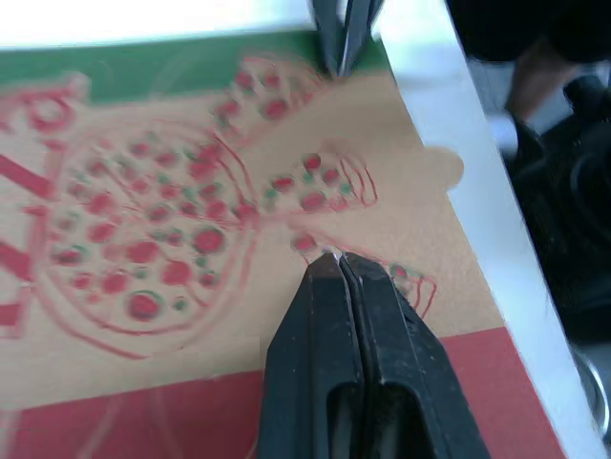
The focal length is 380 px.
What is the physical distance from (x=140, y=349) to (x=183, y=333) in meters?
0.011

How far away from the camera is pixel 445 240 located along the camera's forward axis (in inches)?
4.46

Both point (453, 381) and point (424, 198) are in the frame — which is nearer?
point (453, 381)

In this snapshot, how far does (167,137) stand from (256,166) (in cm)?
3.3

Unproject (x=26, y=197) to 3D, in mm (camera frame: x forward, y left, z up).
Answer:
(115, 86, 9)

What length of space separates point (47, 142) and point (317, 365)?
0.120 metres

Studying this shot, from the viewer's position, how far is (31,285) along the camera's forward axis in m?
0.102

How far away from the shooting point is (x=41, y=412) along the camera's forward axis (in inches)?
3.43

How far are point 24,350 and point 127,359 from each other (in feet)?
0.085

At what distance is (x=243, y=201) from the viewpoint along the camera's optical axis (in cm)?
11.7

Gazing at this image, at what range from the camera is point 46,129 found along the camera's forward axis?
126mm

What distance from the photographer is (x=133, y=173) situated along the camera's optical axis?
0.121m

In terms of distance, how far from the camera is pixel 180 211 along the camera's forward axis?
0.379 ft

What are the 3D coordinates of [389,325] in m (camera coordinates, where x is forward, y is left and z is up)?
(0.065, -0.014, -0.017)

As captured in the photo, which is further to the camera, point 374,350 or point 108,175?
point 108,175

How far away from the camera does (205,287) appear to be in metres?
0.104

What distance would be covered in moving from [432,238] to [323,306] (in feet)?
0.188

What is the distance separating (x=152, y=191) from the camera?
4.67 inches

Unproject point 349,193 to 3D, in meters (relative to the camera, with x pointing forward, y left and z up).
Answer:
(0.118, -0.014, 0.011)

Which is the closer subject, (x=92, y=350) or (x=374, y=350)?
(x=374, y=350)

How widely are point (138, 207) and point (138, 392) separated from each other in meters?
0.054
